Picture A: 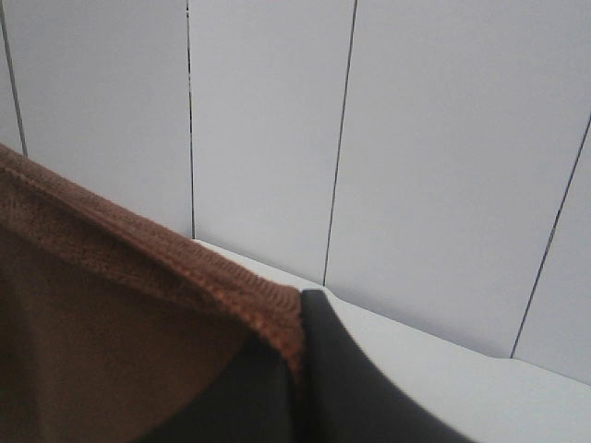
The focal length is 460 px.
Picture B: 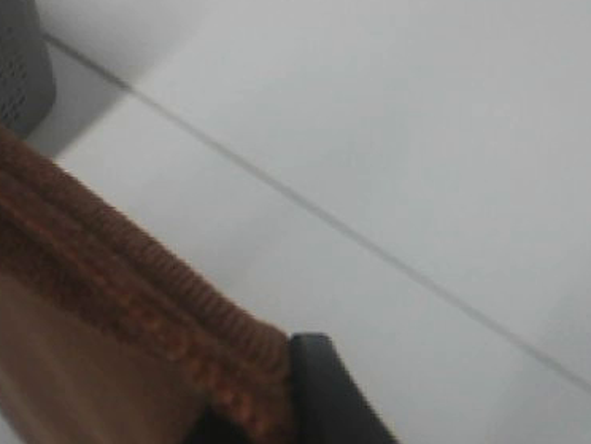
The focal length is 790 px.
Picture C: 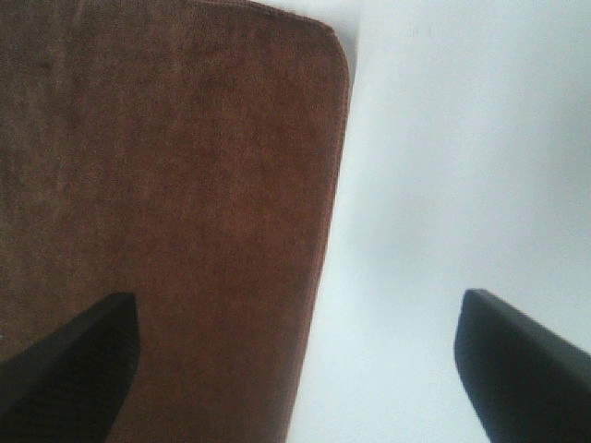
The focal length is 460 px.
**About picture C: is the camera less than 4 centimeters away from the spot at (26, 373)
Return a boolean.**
False

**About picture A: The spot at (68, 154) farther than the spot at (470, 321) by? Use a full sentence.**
The additional distance from the camera to the spot at (68, 154), beyond the spot at (470, 321), is 19.6 centimeters.

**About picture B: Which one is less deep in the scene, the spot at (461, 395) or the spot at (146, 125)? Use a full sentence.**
Between the spot at (461, 395) and the spot at (146, 125), the one closer to the camera is the spot at (461, 395).

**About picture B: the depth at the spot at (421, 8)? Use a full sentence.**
Measured from the camera, the spot at (421, 8) is 82.4 centimeters away.

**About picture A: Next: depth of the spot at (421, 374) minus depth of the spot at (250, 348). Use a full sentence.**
The additional distance from the camera to the spot at (421, 374), beyond the spot at (250, 348), is 75.8 centimeters.

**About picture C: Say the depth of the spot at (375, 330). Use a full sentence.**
The spot at (375, 330) lies at roughly 24.6 centimeters from the camera.

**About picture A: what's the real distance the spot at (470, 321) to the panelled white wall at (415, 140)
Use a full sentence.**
In the real scene, the spot at (470, 321) and the panelled white wall at (415, 140) are separated by 36.3 centimeters, point to point.

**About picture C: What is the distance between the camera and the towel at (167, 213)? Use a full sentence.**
The range from the camera to the towel at (167, 213) is 26.9 centimeters.

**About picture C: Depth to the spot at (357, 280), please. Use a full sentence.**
The range from the camera to the spot at (357, 280) is 24.7 centimeters.

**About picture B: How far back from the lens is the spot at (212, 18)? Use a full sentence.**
The distance between the lens and the spot at (212, 18) is 81.7 centimeters.

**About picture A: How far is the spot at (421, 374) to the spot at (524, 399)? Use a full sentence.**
As the crow flies, the spot at (421, 374) to the spot at (524, 399) is 17.2 centimeters.

